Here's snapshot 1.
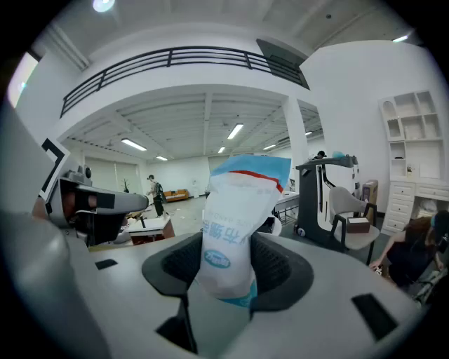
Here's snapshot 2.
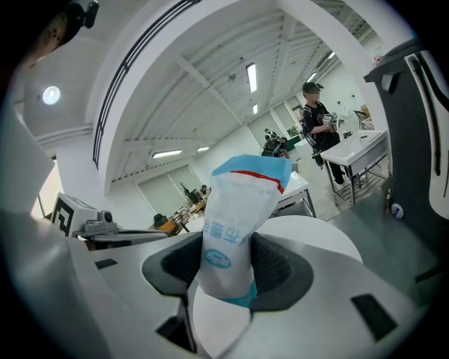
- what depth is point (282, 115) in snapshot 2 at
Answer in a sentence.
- Along the camera's viewing axis, point (282, 115) in snapshot 2 is 502 cm out.
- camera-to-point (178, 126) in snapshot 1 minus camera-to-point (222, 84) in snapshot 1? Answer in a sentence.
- Subtracting the depth of point (222, 84) in snapshot 1 from that of point (178, 126) in snapshot 1 gives 165 cm.
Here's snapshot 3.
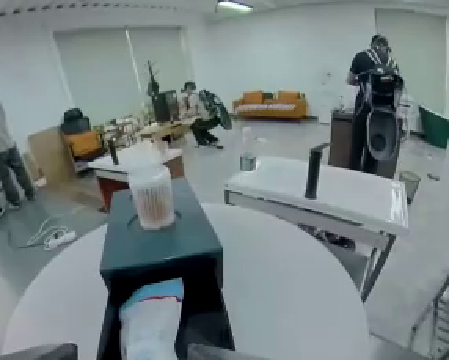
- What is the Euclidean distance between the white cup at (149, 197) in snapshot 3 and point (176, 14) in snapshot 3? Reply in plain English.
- Straight-line distance, the white cup at (149, 197) in snapshot 3 to point (176, 14) in snapshot 3: 720 cm.
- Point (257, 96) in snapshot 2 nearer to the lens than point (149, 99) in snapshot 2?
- No.
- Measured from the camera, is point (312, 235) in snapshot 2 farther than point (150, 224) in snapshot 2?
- No.
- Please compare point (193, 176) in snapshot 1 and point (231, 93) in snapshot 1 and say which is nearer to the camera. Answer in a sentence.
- Between point (193, 176) in snapshot 1 and point (231, 93) in snapshot 1, the one closer to the camera is point (231, 93) in snapshot 1.
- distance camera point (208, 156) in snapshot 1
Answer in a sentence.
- Point (208, 156) in snapshot 1 lies at roughly 665 cm from the camera.
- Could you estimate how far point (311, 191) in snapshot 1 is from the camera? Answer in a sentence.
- Relative to the camera, point (311, 191) in snapshot 1 sits at a depth of 120 cm.
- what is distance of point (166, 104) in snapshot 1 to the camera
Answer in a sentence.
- The distance between the camera and point (166, 104) in snapshot 1 comes out to 190 cm.
